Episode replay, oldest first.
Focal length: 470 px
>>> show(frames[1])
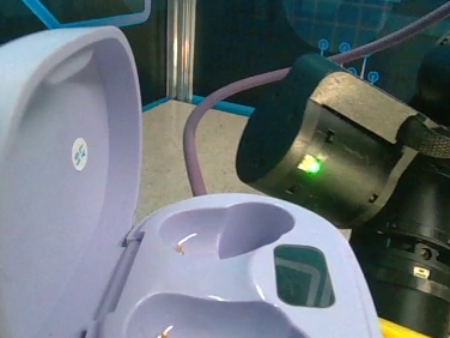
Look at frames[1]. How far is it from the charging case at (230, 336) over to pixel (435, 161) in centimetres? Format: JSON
{"value_cm": 20.2}
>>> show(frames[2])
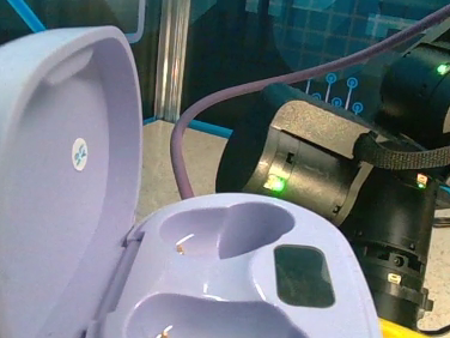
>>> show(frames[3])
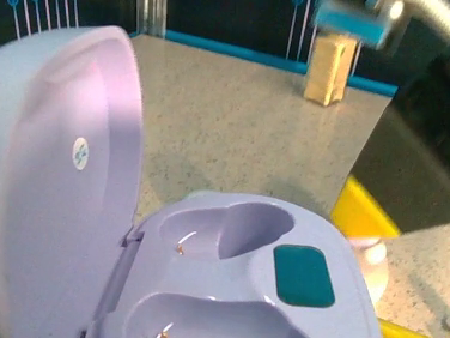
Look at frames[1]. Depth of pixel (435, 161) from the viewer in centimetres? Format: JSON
{"value_cm": 23.4}
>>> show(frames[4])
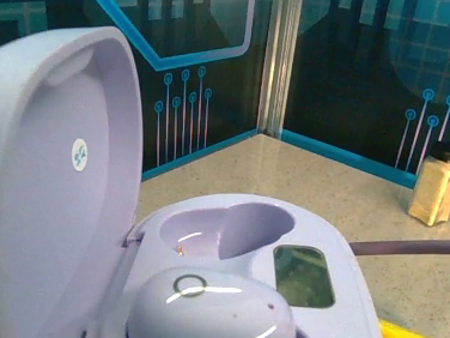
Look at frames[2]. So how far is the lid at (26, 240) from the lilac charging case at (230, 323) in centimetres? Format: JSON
{"value_cm": 3.0}
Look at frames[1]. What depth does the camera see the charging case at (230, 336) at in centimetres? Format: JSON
{"value_cm": 6.3}
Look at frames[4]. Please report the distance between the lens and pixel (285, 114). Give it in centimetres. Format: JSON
{"value_cm": 90.6}
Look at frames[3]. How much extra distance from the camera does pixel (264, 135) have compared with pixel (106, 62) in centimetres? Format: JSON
{"value_cm": 43.6}
